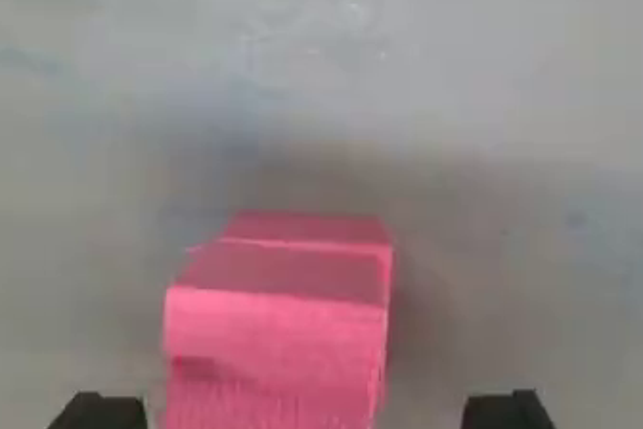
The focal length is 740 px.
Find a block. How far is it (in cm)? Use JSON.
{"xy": [278, 357], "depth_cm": 19.8}
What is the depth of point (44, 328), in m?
0.32
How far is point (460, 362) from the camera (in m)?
0.32
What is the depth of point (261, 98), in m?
0.31
